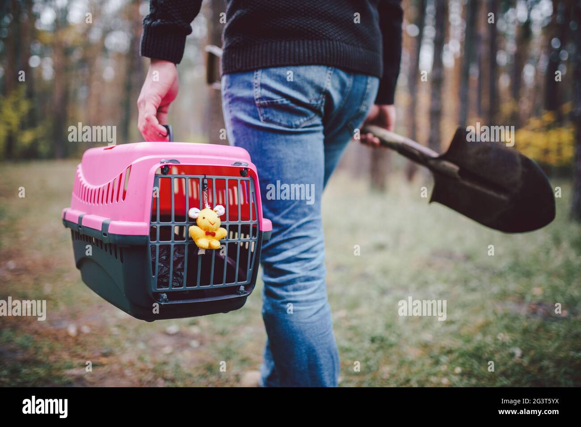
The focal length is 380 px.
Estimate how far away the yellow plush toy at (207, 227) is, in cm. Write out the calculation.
Edge pixels: (207, 206), (207, 249)
Actual size ≈ 10.5 cm
Size in the image = 249 - 206 = 43 px
Depth = focal length * actual size / size in the image = 380 * 10.5 / 43 = 92.8 cm
